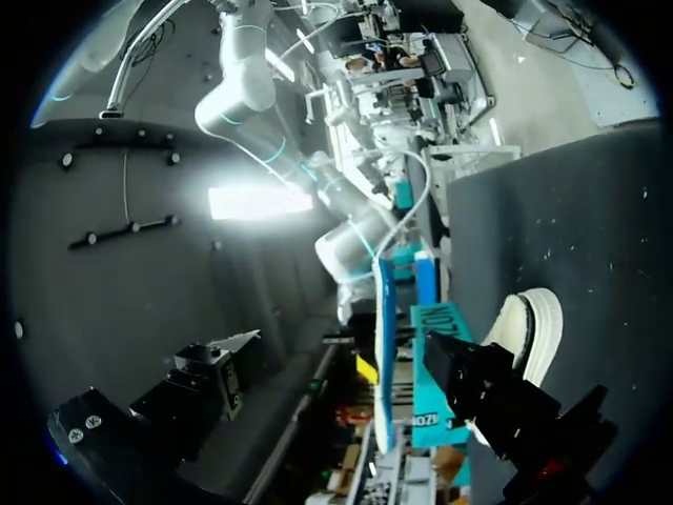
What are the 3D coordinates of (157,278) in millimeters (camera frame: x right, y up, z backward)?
(-1964, -206, -1739)

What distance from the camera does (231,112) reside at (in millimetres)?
344

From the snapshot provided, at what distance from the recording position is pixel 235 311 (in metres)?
2.834

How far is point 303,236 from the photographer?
476.2 centimetres

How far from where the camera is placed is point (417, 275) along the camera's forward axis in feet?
5.188

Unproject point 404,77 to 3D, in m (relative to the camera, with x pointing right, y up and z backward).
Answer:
(0.553, 1.634, -1.451)

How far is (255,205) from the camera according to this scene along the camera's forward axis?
2.296 m

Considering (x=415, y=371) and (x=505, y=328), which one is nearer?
(x=505, y=328)

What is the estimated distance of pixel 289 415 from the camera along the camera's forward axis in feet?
9.188

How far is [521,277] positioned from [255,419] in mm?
3618

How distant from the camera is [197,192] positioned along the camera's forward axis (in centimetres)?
225.2

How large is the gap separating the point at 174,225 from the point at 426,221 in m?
2.525

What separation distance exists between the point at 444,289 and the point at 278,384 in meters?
3.187

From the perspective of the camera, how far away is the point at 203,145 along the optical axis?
7.313 feet

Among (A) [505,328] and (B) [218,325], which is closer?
(A) [505,328]

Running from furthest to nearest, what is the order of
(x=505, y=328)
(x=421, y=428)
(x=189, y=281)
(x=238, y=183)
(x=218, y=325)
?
1. (x=238, y=183)
2. (x=218, y=325)
3. (x=189, y=281)
4. (x=421, y=428)
5. (x=505, y=328)

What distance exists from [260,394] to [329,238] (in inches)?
141.07

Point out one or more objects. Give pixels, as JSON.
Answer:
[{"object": "insole", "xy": [381, 358]}, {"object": "shoe", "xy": [530, 326]}]
